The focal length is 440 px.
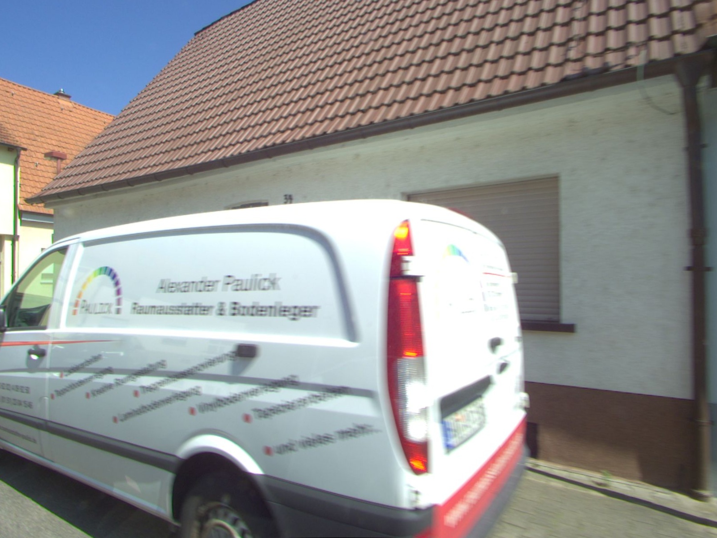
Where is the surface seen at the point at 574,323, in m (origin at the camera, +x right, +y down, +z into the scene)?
(1.90, 0.46, 3.95)

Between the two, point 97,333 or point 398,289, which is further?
point 97,333

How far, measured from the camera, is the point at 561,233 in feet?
13.6

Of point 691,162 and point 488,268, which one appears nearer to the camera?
point 488,268

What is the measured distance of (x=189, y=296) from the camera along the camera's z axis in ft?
7.26

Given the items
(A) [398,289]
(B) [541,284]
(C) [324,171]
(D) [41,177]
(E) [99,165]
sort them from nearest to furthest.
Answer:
(A) [398,289] < (B) [541,284] < (C) [324,171] < (E) [99,165] < (D) [41,177]

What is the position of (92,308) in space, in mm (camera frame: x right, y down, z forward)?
(-1640, 232, 2638)

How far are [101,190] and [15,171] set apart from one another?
12307mm

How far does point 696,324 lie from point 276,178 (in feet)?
15.0

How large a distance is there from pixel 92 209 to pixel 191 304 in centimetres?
756

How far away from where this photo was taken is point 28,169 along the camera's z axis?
17.4 metres

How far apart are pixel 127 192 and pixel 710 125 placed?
7619mm

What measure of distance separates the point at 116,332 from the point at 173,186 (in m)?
4.85

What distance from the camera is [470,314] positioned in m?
1.96

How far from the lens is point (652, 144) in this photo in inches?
147

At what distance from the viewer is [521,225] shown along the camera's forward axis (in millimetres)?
4328

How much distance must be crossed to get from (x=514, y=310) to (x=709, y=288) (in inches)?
71.0

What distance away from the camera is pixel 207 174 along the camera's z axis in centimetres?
623

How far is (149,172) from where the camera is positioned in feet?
22.6

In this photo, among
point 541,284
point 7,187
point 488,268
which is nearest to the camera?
point 488,268

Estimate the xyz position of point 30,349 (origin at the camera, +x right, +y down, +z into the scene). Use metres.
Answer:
(-2.28, 0.54, 2.95)

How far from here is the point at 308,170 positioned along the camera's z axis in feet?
18.0

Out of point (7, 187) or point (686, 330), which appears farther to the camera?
point (7, 187)
